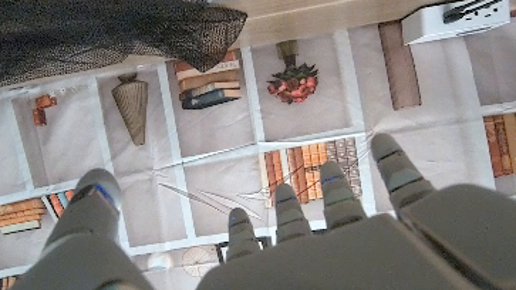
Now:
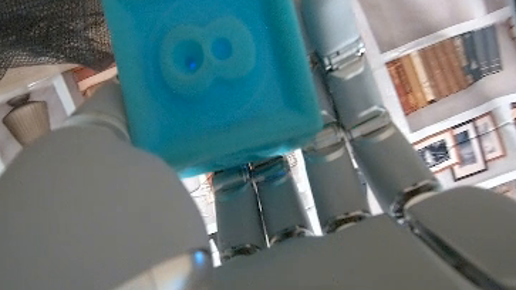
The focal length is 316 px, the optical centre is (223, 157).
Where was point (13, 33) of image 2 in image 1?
[143, 28]
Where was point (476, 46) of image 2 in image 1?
out of view
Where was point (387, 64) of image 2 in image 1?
[485, 118]
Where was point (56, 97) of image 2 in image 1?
[156, 81]
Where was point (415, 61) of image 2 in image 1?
out of view
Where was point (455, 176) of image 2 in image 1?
out of view
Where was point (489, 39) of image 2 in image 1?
out of view
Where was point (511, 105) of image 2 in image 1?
out of view
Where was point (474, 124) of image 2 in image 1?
out of view
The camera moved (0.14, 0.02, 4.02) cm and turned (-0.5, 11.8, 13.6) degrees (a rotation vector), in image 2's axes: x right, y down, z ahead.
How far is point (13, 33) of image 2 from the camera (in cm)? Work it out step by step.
In image 1: (143, 28)
Lens distortion: small, but non-square pixels can throw off triangulation
Depth ≈ 28.9 cm
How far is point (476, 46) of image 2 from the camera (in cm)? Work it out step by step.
In image 1: out of view, so can't triangulate
Depth ≈ 62.3 cm
